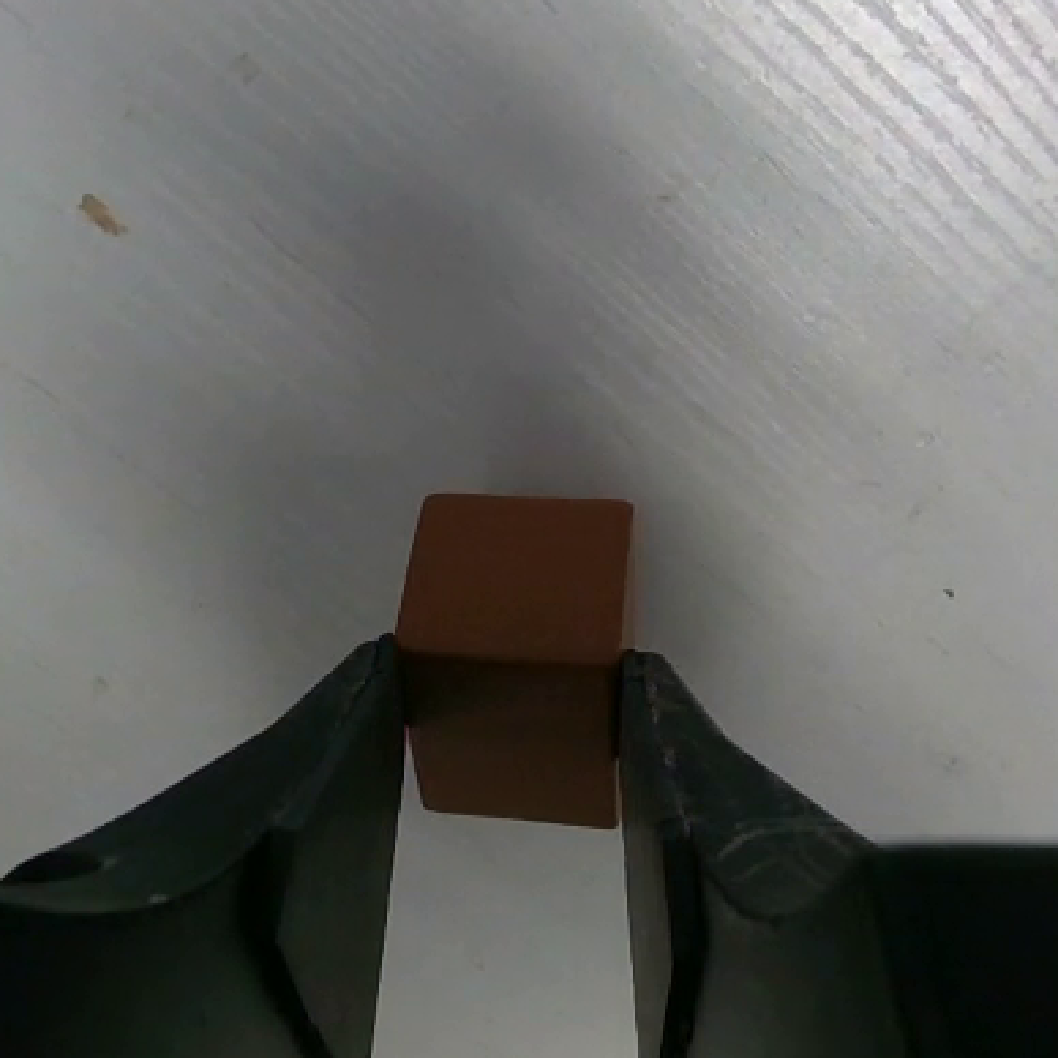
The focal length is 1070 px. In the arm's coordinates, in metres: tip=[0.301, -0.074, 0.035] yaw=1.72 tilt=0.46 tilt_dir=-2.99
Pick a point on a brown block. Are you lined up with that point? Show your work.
Brown block: pixel (514, 623)
Going straight down, the gripper lands at: (513, 673)
Gap right in the picture ≈ 0.001 m
Gap up in the picture ≈ 0.012 m
Picture right, in the arm's axes = (cos(yaw), sin(yaw)) = (cos(1.72), sin(1.72)) = (-0.149, 0.989)
Picture up, in the arm's axes = (-sin(yaw), cos(yaw)) = (-0.989, -0.149)
Move = gap right * picture right + gap up * picture up = 0.001 * (-0.149, 0.989) + 0.012 * (-0.989, -0.149) = (-0.012, -0.001) m
Goal = tip + move = (0.301, -0.074) + (-0.012, -0.001) = (0.289, -0.075) m
Distance to move = sqrt((-0.012)^2 + (-0.001)^2) = 0.012 m
Lined up (within 0.02 m)? 0.012 < 0.02, so yes
